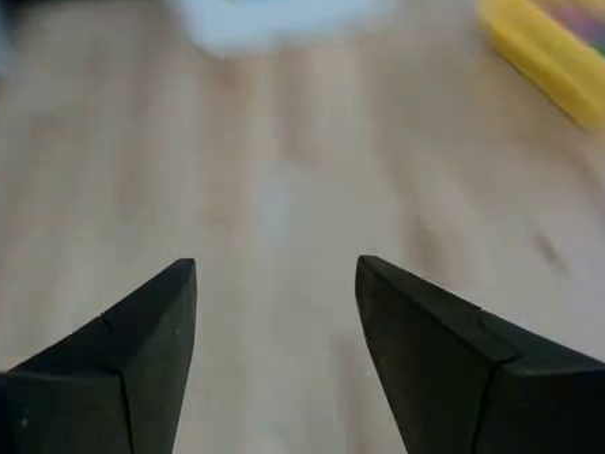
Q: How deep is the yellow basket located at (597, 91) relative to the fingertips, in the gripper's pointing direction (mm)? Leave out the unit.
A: 190
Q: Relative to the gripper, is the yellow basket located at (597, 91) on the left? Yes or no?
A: no
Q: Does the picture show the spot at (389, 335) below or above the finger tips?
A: below
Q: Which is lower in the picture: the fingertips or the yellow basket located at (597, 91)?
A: the fingertips
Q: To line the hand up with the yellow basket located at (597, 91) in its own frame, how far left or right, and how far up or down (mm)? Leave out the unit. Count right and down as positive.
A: [213, -26]
